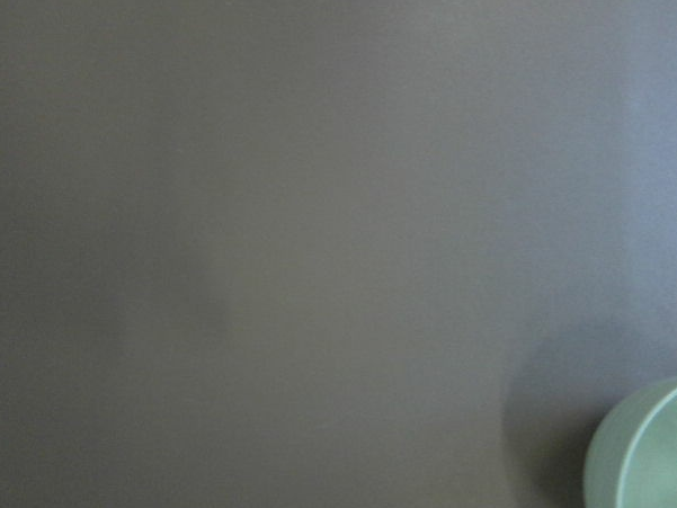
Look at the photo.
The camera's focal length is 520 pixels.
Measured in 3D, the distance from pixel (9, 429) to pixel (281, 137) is 19.6 centimetres.
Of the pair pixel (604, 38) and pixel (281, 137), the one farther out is pixel (604, 38).
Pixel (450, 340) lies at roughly 29.4 centimetres from the camera.
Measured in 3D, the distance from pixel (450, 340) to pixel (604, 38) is 21.4 centimetres.
